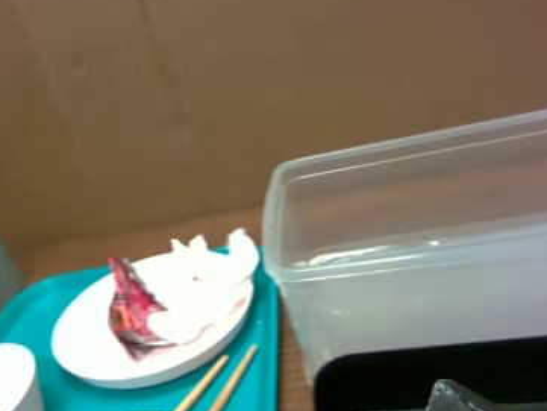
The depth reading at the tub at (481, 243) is 27.6 centimetres.
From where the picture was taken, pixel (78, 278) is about 53.2 centimetres away.
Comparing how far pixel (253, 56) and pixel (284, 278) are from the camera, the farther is pixel (253, 56).
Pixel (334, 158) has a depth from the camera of 44.2 centimetres.
